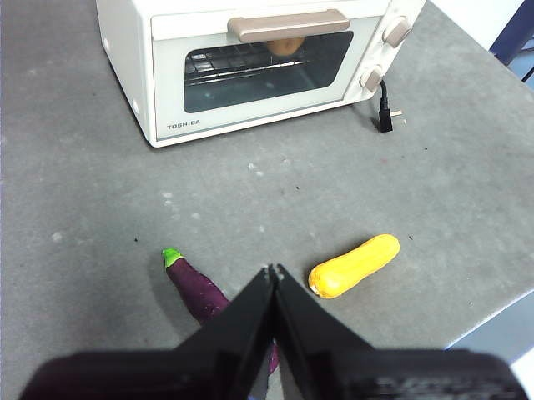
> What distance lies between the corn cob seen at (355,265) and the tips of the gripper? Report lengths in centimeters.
32.0
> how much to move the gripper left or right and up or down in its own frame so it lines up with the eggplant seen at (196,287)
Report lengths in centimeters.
left 7.7, down 14.3
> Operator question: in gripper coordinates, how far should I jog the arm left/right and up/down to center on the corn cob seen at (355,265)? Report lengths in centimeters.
right 9.1, down 14.7
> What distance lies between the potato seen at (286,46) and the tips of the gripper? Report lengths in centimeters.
38.2
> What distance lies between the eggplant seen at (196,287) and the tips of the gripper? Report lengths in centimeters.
27.2
